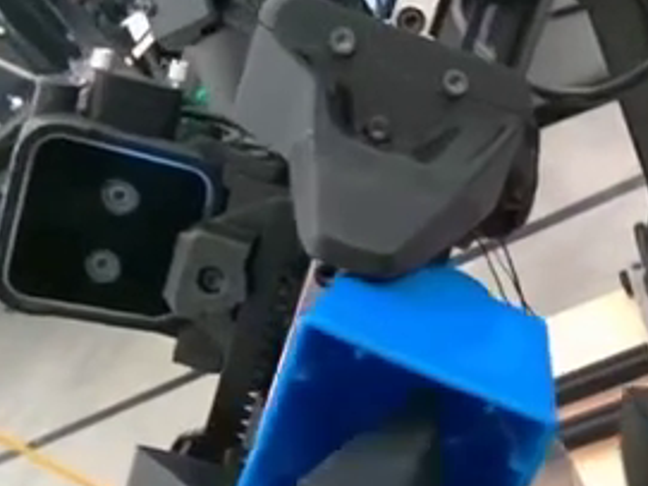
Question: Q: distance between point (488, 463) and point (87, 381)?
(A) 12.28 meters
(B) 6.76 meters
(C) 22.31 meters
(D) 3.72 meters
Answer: D

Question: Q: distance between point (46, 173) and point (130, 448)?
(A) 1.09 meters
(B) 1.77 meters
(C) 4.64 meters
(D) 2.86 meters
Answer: D

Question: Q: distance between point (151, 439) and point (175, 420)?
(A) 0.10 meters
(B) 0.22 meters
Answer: A

